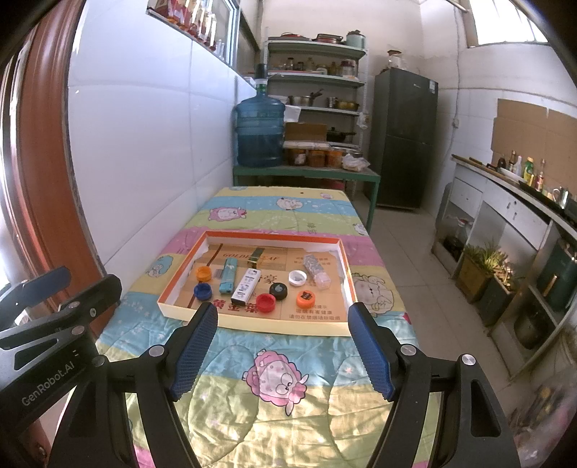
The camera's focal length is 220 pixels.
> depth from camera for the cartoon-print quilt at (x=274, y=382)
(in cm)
23.4 cm.
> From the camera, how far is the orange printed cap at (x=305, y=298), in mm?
340 mm.
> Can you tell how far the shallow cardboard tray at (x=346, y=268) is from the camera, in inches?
15.2 in.
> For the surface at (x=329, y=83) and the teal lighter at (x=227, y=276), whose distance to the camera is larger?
The surface at (x=329, y=83).
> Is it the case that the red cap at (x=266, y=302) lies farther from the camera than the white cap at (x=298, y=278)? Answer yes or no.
No.
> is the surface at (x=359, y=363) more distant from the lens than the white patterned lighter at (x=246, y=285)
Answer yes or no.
No.
